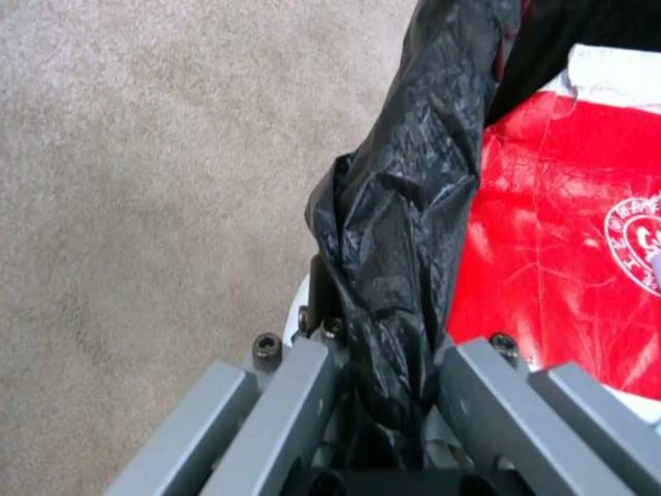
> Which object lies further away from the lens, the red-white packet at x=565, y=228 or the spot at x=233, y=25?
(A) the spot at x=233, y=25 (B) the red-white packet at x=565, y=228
A
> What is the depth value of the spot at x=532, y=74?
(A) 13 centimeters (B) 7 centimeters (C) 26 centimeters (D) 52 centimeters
A
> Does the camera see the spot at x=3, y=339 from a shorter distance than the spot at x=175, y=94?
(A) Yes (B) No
A
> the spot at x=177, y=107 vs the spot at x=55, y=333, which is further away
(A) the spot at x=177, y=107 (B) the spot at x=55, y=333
A
